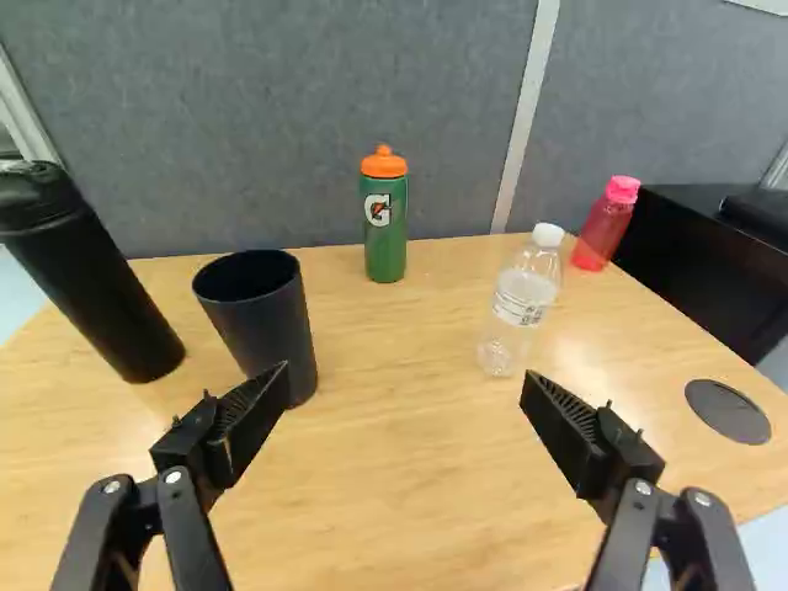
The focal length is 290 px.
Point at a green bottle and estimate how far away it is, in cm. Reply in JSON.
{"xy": [384, 171], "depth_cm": 42.5}
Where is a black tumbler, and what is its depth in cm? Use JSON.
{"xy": [244, 286], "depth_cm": 30.5}
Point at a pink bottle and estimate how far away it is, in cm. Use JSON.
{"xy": [606, 224], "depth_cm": 53.3}
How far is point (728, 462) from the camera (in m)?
0.305
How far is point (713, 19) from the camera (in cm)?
53.5
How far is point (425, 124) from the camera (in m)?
0.566
